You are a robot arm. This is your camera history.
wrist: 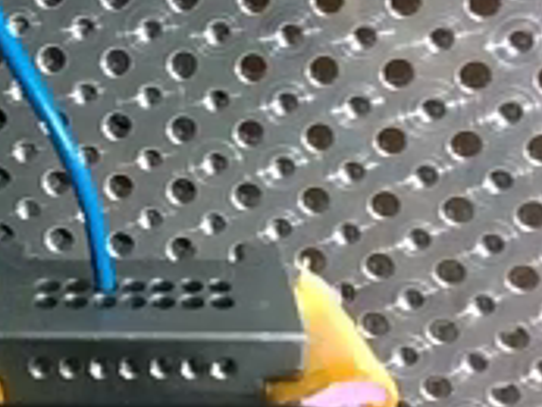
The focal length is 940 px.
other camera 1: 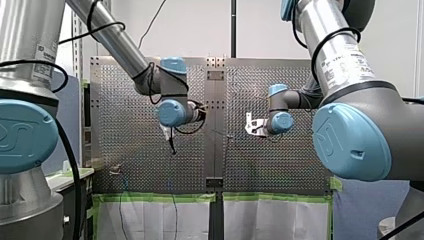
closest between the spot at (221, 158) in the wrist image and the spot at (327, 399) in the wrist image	The spot at (327, 399) in the wrist image
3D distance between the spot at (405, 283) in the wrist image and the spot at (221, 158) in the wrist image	6.7cm
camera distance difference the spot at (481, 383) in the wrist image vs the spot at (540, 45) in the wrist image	4.2cm
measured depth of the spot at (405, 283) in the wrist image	29.7cm
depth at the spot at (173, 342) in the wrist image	11.3cm
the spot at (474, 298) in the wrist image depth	29.7cm
